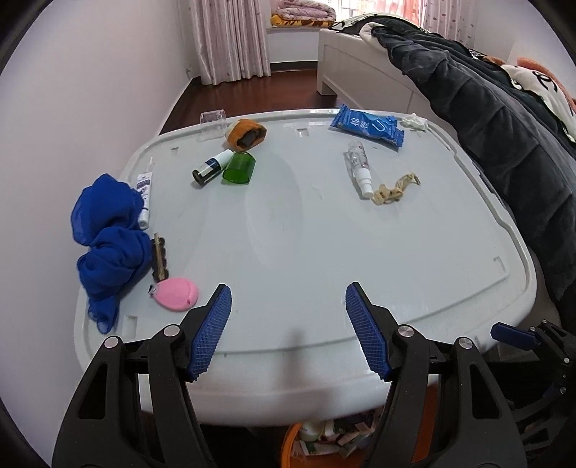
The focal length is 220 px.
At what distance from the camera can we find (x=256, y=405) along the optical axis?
138 mm

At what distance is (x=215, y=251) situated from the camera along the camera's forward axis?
223mm

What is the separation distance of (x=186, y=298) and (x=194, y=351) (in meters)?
0.135

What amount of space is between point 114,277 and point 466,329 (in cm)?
35.4

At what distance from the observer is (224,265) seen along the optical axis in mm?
213

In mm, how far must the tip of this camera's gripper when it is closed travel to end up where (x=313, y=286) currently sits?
74

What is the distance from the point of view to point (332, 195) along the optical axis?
0.862 feet

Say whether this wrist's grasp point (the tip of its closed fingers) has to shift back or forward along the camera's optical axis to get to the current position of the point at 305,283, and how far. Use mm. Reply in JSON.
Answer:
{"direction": "forward", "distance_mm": 71}

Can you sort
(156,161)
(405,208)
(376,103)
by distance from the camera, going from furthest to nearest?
1. (376,103)
2. (156,161)
3. (405,208)

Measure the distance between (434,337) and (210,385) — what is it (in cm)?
20.9

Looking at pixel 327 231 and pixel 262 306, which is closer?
pixel 262 306

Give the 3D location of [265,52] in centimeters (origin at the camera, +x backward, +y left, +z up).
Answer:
(-131.9, 19.0, 144.2)

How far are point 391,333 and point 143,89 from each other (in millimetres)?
1153

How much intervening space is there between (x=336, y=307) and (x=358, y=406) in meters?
0.094

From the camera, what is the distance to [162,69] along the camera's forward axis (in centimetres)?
83.4

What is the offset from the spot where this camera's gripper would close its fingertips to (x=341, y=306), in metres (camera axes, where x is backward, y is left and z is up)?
(-0.057, -0.046, -0.030)

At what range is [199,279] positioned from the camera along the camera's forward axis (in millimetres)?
205

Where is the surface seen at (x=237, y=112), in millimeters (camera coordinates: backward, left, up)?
(-1164, 312, 730)

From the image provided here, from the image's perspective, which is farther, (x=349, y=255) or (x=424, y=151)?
(x=424, y=151)

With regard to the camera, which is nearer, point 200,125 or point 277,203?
point 277,203

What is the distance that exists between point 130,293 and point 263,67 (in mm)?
1888

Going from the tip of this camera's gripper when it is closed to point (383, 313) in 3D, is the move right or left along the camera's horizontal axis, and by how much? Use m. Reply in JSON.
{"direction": "right", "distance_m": 0.040}

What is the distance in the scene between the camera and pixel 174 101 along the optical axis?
1071 millimetres

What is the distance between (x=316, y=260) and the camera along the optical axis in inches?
8.48

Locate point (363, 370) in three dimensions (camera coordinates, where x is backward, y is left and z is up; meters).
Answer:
(-0.154, -0.062, -0.115)

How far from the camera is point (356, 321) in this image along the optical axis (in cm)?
9.8

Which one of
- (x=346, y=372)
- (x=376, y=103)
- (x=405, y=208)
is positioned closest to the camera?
(x=346, y=372)
